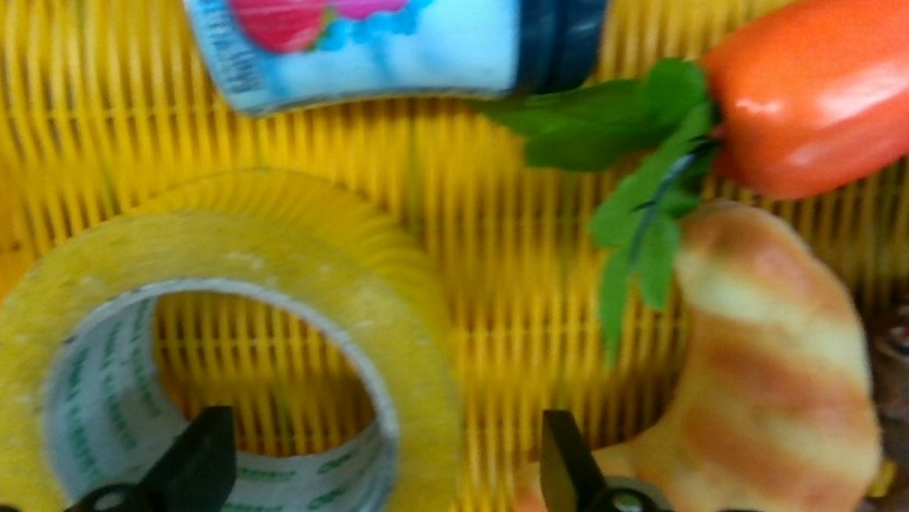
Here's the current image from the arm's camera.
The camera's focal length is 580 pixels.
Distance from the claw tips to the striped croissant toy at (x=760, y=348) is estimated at 99 mm.
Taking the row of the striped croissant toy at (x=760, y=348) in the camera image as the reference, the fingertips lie below it.
